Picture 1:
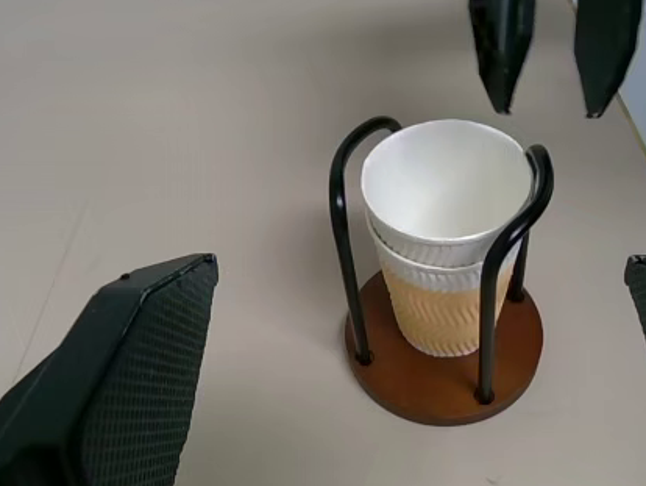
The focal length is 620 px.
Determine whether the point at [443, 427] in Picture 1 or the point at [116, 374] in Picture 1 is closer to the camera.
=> the point at [116, 374] in Picture 1
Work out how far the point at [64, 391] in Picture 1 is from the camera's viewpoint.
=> 6.4 centimetres
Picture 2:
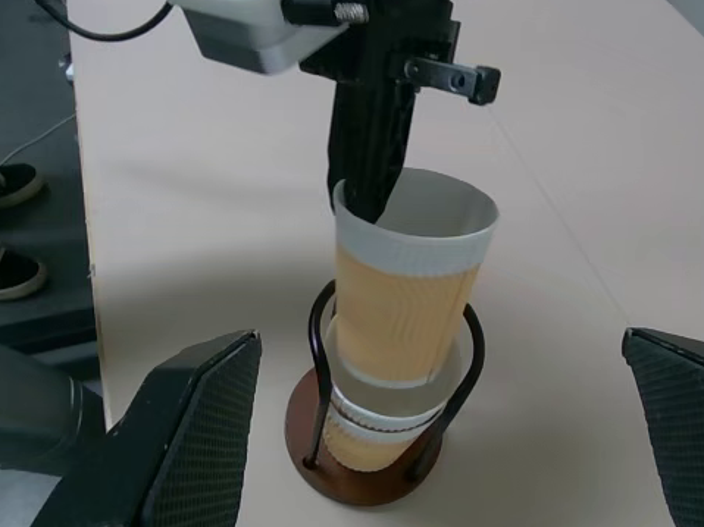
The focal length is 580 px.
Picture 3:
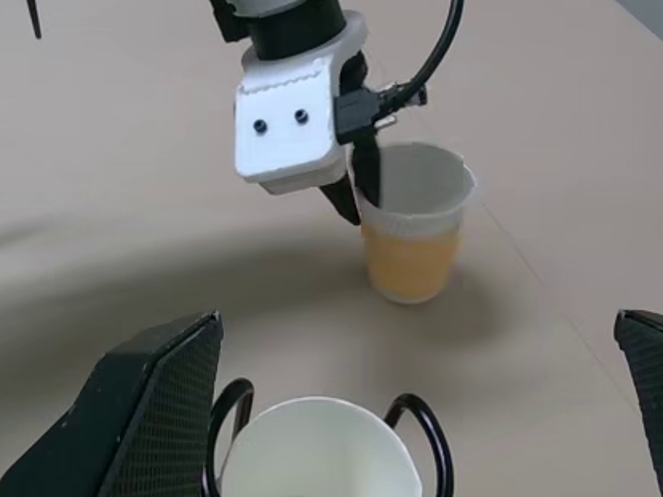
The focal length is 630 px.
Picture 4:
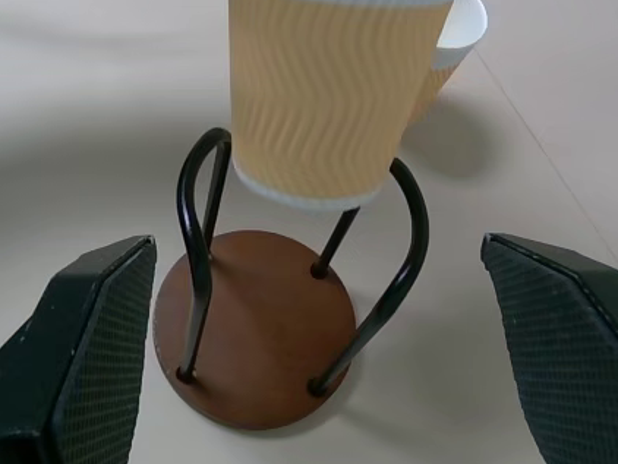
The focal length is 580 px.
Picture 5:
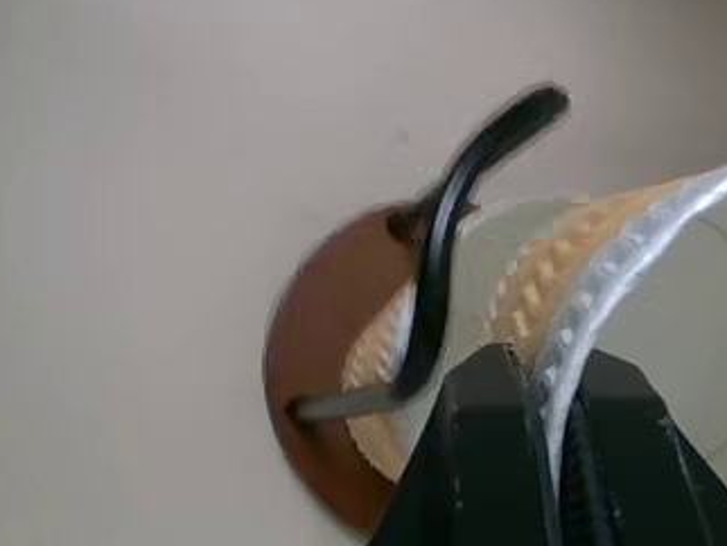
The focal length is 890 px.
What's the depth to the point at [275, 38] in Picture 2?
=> 16.5 centimetres
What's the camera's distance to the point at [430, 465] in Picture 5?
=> 7.3 centimetres
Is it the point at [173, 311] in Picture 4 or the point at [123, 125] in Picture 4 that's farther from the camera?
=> the point at [123, 125] in Picture 4
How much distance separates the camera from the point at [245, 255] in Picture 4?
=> 31.6 centimetres
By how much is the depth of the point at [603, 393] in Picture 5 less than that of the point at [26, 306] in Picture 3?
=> 30.8 centimetres
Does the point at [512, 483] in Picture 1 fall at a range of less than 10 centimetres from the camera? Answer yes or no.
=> no
